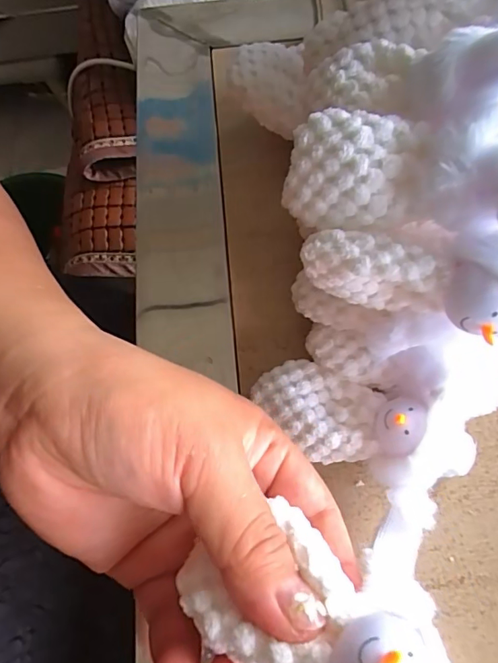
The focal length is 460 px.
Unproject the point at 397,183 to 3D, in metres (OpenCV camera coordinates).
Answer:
(0.050, -0.049, 0.151)

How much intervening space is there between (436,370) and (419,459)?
1.34 inches

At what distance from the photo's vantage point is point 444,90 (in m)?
0.143

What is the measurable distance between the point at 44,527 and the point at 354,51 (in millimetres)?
192

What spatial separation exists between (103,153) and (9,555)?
0.501m

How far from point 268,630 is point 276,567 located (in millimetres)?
14

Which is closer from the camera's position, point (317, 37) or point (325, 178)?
point (325, 178)

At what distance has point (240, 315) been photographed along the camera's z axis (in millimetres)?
238

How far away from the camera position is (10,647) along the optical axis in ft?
0.647

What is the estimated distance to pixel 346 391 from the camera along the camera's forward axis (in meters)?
0.196

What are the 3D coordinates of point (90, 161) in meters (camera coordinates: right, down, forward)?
(-0.197, -0.214, 0.586)

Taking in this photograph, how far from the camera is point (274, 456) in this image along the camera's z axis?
16.1cm

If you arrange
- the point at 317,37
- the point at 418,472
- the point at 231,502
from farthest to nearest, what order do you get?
the point at 317,37, the point at 418,472, the point at 231,502

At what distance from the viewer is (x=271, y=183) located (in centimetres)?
26.1

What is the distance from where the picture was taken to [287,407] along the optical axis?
197 mm

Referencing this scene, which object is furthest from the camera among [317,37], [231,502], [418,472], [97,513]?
[317,37]

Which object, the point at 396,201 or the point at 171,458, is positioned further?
the point at 396,201

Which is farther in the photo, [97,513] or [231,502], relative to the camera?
[97,513]

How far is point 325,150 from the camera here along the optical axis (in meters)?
0.152

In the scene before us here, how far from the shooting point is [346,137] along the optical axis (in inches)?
5.85

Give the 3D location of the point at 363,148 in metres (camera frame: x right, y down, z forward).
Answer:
(0.037, -0.060, 0.147)

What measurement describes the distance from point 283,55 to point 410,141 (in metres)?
0.128

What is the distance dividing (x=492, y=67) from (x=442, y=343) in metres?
0.089
